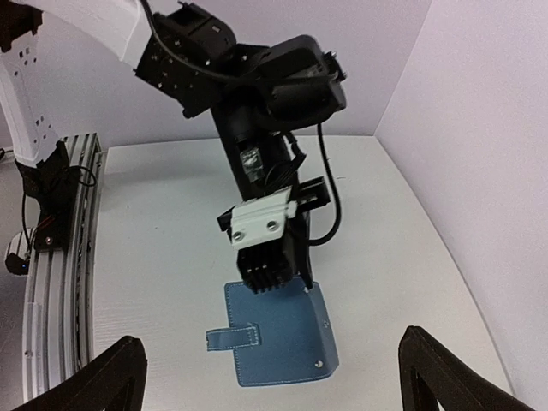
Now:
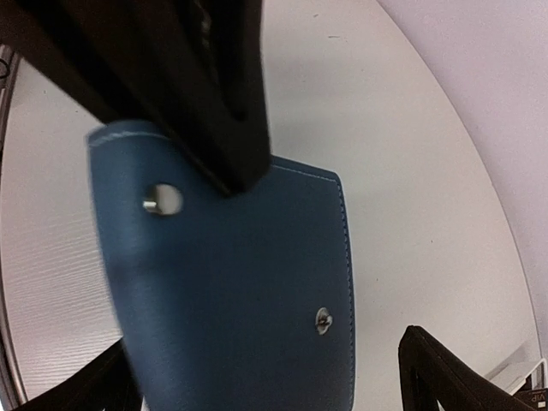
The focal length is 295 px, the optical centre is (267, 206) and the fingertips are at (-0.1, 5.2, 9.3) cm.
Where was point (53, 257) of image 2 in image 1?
[140, 328]
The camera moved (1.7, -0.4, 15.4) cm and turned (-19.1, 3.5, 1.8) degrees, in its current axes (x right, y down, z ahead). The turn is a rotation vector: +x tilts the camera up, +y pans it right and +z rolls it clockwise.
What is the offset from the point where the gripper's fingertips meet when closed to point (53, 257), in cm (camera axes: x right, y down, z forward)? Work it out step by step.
Same point in image 1: (140, 328)
Lens distortion: too large to triangulate
Depth ≈ 24.7 cm
Right of the camera ≈ -22.2 cm
Down from the camera ≈ 5.3 cm
From the fingertips = (right, down, depth) - fingertips = (-22.2, 5.3, 24.7) - (-0.1, 5.2, 9.3) = (-22.1, 0.1, 15.4) cm
Between the fingers? no
